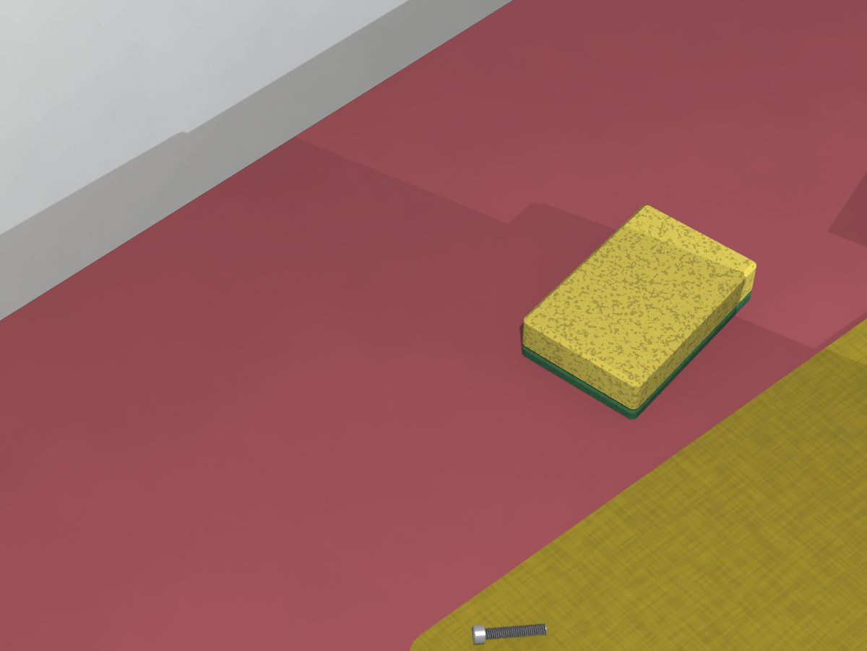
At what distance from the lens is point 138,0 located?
2.960ft

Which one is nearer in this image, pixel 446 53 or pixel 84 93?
pixel 84 93

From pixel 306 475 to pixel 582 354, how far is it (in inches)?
5.37

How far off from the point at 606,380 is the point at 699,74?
0.247 m

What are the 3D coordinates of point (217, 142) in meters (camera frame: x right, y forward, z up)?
(-0.123, 1.009, 0.104)

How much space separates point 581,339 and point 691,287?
63 mm

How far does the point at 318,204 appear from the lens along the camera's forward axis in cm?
90.9

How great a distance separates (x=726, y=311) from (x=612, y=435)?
8.8cm

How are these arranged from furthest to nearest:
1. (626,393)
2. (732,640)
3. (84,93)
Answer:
(84,93)
(626,393)
(732,640)

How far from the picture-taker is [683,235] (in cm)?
85.8

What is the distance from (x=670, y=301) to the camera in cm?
82.8

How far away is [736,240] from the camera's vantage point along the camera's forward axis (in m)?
0.892

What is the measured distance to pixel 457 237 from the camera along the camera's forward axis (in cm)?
89.3

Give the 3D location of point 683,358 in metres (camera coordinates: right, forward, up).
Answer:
(0.116, 0.825, -0.015)

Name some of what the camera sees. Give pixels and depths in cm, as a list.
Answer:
- bolt (506,631): 72.8 cm

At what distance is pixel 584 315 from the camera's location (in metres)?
0.822

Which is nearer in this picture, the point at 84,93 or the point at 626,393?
the point at 626,393

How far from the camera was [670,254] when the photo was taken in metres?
0.849
